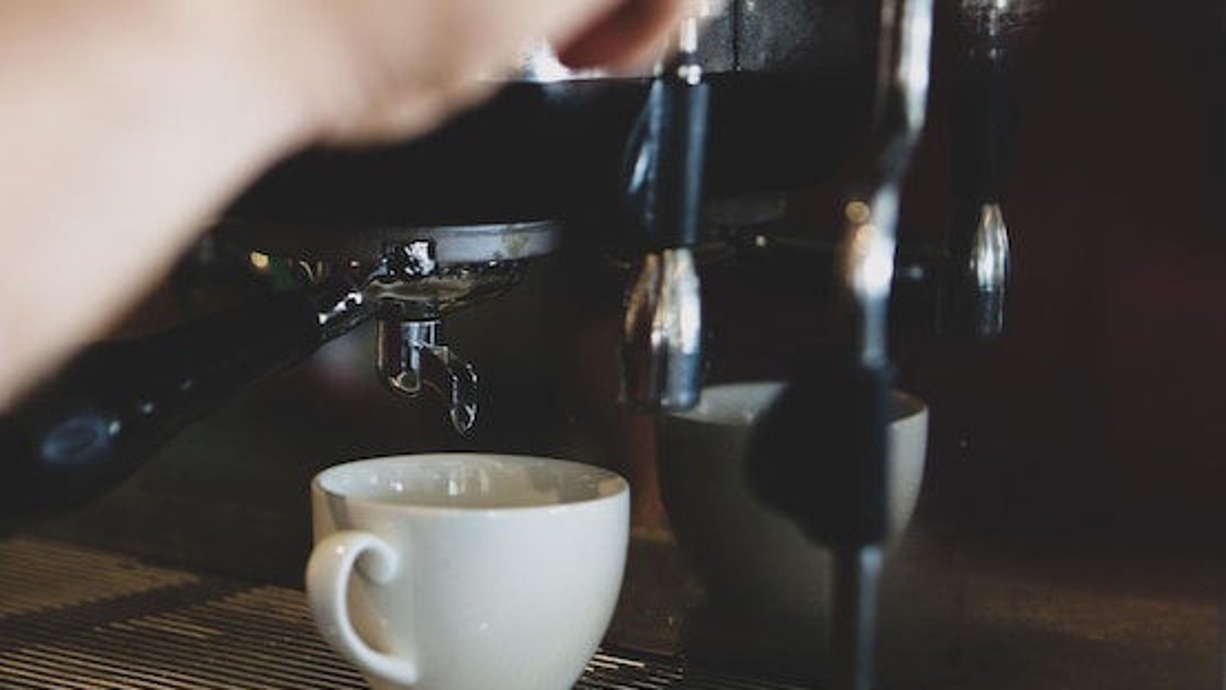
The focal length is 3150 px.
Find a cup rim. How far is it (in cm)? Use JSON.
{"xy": [577, 469], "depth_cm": 85.9}
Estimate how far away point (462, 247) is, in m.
0.790
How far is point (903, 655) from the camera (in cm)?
85.2
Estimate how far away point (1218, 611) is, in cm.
80.0
